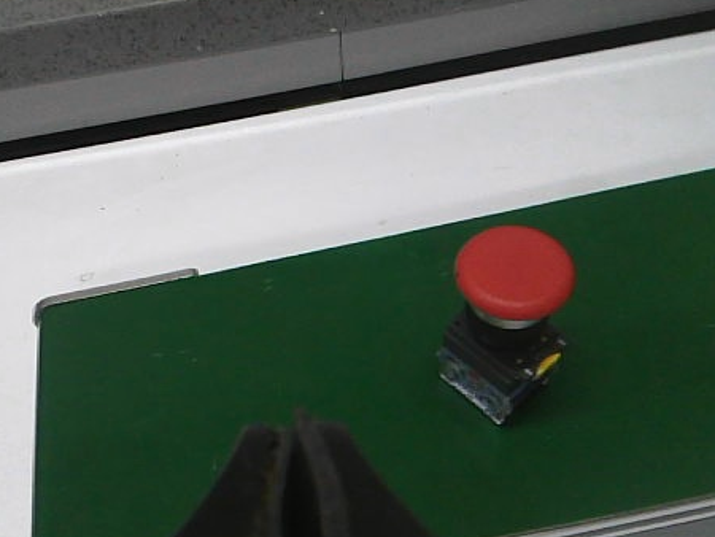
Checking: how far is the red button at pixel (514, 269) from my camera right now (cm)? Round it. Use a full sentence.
The distance between the lens and the red button at pixel (514, 269) is 25 centimetres.
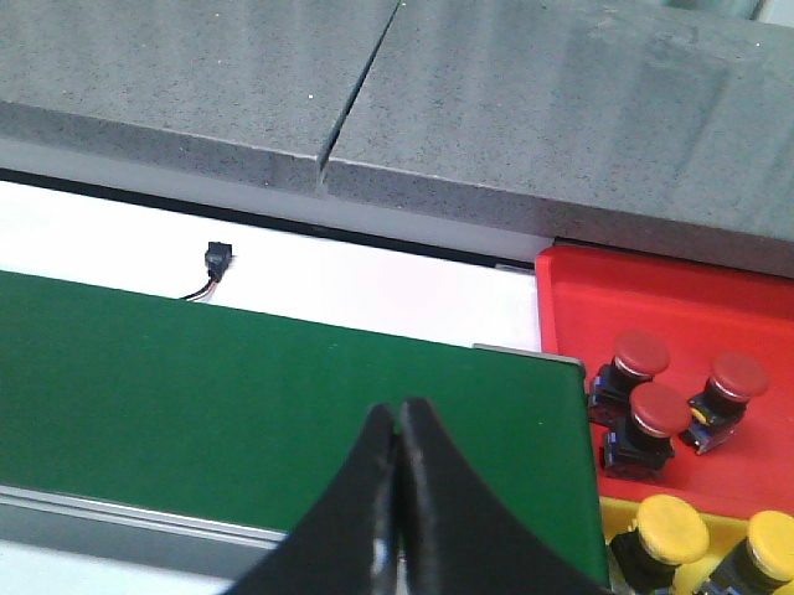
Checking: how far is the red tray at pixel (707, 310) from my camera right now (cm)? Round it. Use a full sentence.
The distance between the lens and the red tray at pixel (707, 310) is 55 centimetres.
